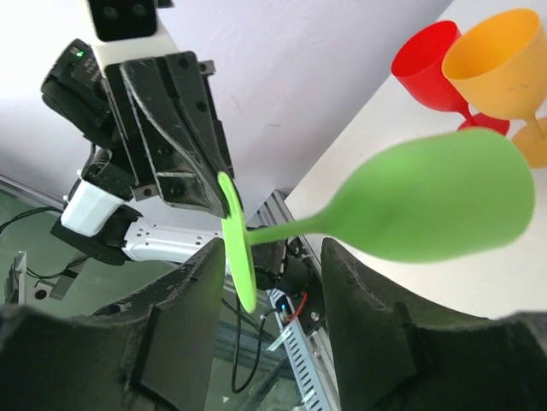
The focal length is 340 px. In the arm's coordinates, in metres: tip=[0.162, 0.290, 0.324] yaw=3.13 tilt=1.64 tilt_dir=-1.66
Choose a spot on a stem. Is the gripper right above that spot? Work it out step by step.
Stem: pixel (276, 233)
Spot straight below the gripper: (533, 388)
Gap right in the picture ≈ -0.016 m
Gap up in the picture ≈ 0.026 m
Picture right, in the arm's axes = (cos(yaw), sin(yaw)) = (cos(3.13), sin(3.13)) = (-1.000, 0.012)
Picture up, in the arm's axes = (-sin(yaw), cos(yaw)) = (-0.012, -1.000)
Move = gap right × picture right + gap up × picture up = -0.016 × (-1.000, 0.012) + 0.026 × (-0.012, -1.000) = (0.016, -0.026) m
Goal = tip + move = (0.162, 0.290) + (0.016, -0.026) = (0.178, 0.264) m
Length of the move = √(0.016² + (-0.026)²) = 0.031 m
Lined up (within 0.02 m)? 0.031 ≥ 0.02, so no
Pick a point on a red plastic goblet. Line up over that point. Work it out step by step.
Red plastic goblet: pixel (420, 79)
Spot straight below the gripper: (533, 388)
Gap right in the picture ≈ 0.077 m (measured parallel to the ground, though from here the point appears left of the landing spot)
Gap up in the picture ≈ 0.278 m
Picture right, in the arm's axes = (cos(yaw), sin(yaw)) = (cos(3.13), sin(3.13)) = (-1.000, 0.012)
Picture up, in the arm's axes = (-sin(yaw), cos(yaw)) = (-0.012, -1.000)
Move = gap right × picture right + gap up × picture up = 0.077 × (-1.000, 0.012) + 0.278 × (-0.012, -1.000) = (-0.080, -0.277) m
Goal = tip + move = (0.162, 0.290) + (-0.080, -0.277) = (0.082, 0.013) m
Length of the move = √((-0.080)² + (-0.277)²) = 0.288 m
Lined up already (within 0.02 m)? 0.288 ≥ 0.02, so no
